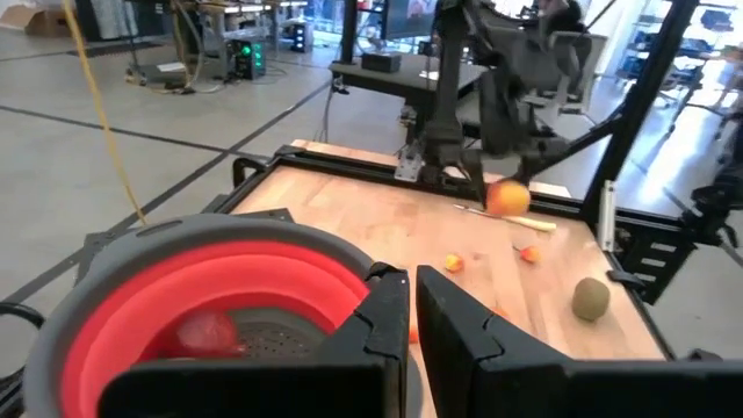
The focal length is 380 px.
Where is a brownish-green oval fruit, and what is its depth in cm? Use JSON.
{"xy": [592, 290], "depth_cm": 57.0}
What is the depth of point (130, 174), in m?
2.522
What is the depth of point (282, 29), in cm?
600.7
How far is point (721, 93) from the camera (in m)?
4.379
